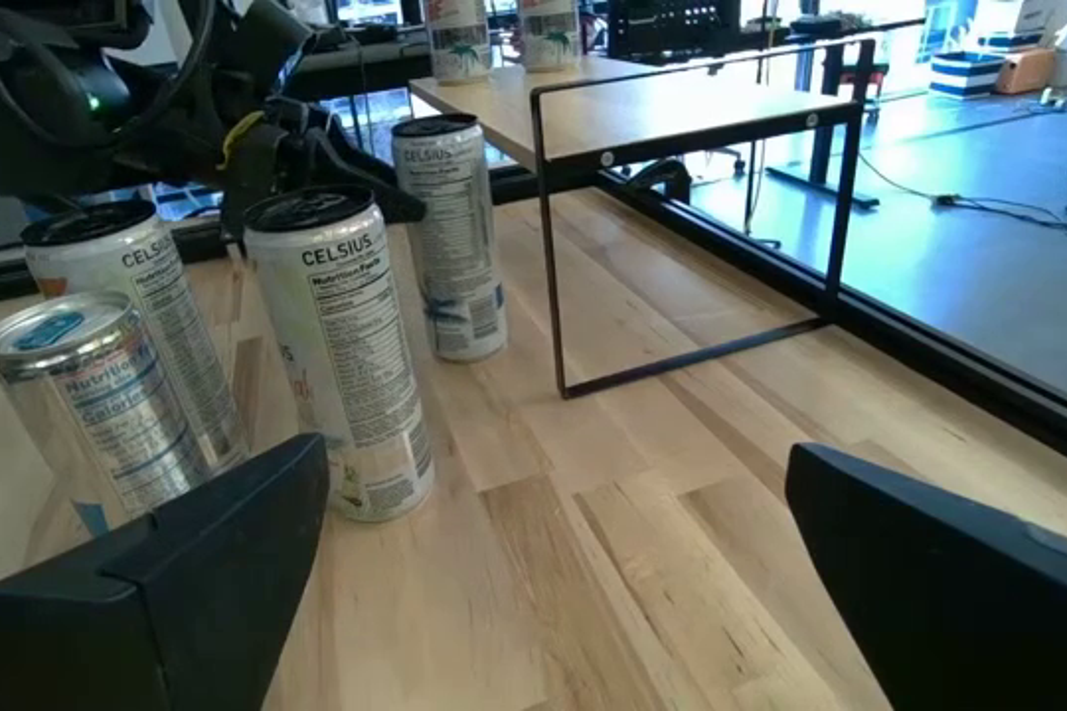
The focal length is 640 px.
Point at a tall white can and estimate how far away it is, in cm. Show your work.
Position in the image: (453, 58)
Edge pixels: (431, 43), (489, 36)
Size in pixels = sqrt((489 - 431)**2 + (43 - 36)**2) = 58 px
Physical size ~ 5.4 cm
Depth = focal length * physical size / size in pixels = 640 * 5.4 / 58 = 59.6 cm
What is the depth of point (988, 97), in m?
3.837
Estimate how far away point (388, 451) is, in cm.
30.1
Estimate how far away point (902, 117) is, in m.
3.967
